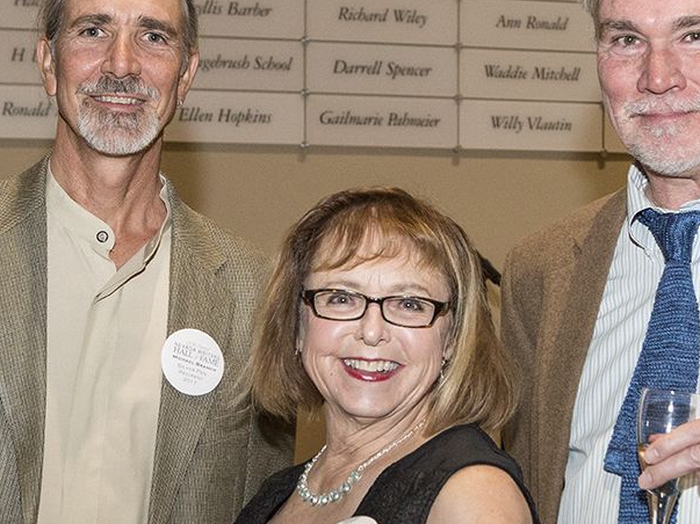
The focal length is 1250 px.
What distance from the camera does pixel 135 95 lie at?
259cm

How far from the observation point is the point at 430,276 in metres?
2.14

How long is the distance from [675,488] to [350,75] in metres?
4.00

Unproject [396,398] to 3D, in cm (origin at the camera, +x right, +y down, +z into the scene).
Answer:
(8, 23, 213)

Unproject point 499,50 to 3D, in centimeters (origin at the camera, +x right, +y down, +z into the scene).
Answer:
(69, -98, 575)

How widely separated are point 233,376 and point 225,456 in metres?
0.17

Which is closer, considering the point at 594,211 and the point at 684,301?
the point at 684,301

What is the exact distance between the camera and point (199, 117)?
551cm

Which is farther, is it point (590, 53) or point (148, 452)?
point (590, 53)

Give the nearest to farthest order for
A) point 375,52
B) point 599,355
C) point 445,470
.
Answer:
point 445,470 → point 599,355 → point 375,52

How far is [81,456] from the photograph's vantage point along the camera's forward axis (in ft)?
8.31

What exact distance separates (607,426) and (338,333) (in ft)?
1.69

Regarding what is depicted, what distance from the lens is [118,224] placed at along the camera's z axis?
8.76 feet

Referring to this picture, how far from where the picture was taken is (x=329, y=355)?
216 cm

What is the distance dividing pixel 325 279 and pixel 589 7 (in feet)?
2.53

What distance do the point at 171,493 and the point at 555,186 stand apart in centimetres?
370

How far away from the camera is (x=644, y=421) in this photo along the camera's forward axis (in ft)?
5.92

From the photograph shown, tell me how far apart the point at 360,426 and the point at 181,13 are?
1.05 meters

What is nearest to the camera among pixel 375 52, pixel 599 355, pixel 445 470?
pixel 445 470

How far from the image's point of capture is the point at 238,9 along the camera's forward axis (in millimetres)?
5535

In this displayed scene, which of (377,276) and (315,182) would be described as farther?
(315,182)

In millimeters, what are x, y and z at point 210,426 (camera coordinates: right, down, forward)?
(-288, 340, 2607)

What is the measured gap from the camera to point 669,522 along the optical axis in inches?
78.2
